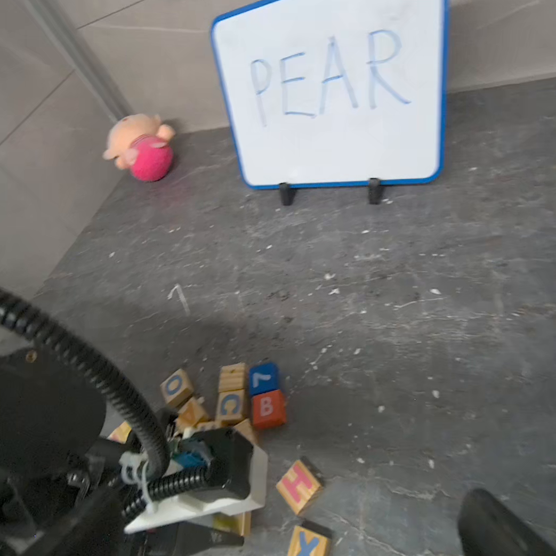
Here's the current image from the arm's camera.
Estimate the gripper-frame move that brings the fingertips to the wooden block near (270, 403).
2.9 centimetres left; 16.5 centimetres down; 22.1 centimetres forward

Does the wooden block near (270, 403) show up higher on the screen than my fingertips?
Yes

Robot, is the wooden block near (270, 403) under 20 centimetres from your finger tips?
No

